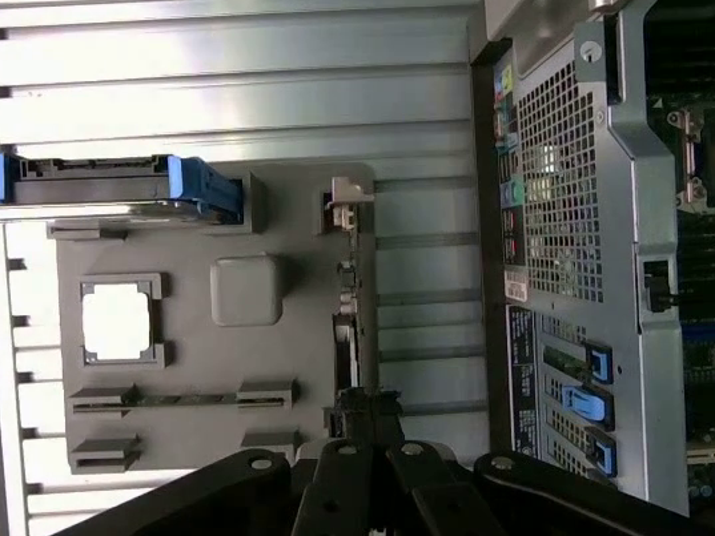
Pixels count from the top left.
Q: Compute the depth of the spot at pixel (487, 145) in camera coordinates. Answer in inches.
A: 13.8 inches
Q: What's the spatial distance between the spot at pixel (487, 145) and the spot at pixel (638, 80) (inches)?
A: 5.4 inches
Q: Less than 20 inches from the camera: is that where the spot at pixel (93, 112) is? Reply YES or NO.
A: YES
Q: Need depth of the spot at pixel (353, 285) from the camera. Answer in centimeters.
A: 28.9 centimeters
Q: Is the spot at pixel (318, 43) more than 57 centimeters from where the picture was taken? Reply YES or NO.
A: NO
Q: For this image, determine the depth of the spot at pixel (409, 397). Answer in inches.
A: 14.7 inches
